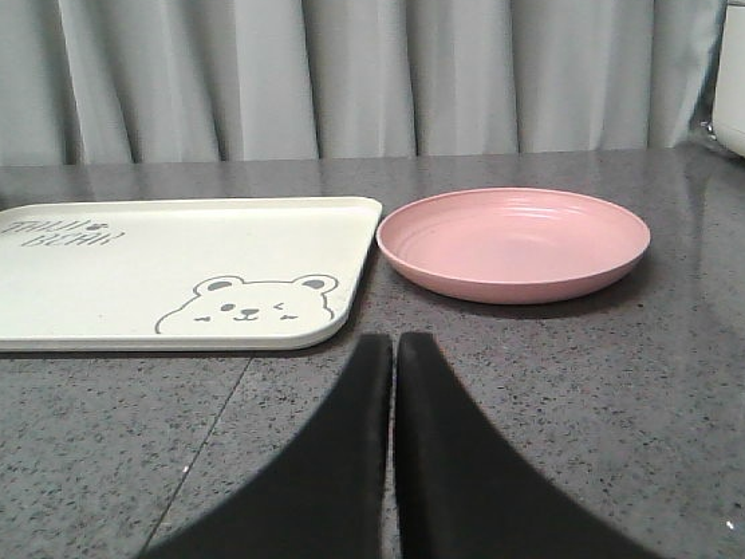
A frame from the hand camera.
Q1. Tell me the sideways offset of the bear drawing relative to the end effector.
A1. 112 mm to the left.

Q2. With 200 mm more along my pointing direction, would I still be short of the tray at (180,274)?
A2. Yes.

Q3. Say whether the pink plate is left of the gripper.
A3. No.

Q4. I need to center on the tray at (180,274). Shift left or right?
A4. Left.

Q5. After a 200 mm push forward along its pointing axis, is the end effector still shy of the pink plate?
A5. Yes.

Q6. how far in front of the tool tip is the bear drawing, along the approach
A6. 303 mm.

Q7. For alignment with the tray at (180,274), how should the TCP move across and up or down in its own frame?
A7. 162 mm to the left / 154 mm down.

